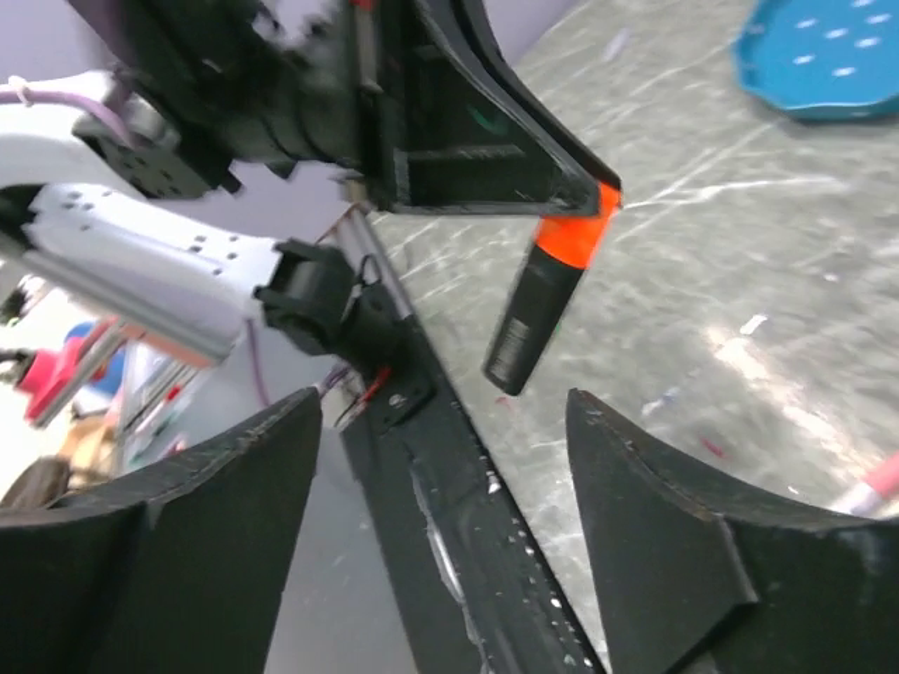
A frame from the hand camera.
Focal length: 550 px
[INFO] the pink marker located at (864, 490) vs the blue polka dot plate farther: blue polka dot plate
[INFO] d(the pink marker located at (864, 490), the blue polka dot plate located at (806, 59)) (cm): 32.9
